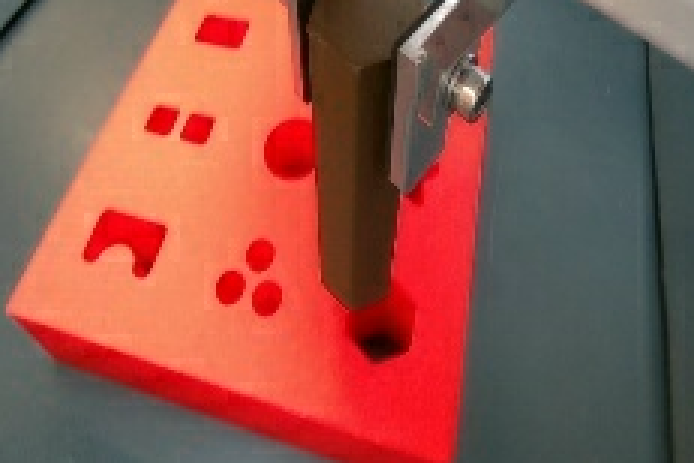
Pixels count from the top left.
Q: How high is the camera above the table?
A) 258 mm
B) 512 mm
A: A) 258 mm
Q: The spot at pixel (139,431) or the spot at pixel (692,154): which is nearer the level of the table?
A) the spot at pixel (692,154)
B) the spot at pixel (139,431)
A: B) the spot at pixel (139,431)
